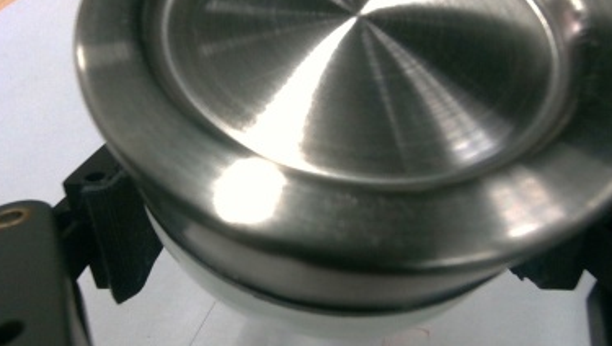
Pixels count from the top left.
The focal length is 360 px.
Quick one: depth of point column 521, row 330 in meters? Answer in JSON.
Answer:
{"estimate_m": 0.192}
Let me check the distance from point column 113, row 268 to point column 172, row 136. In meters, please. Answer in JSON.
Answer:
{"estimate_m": 0.039}
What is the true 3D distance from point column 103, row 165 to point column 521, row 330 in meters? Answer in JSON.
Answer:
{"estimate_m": 0.215}
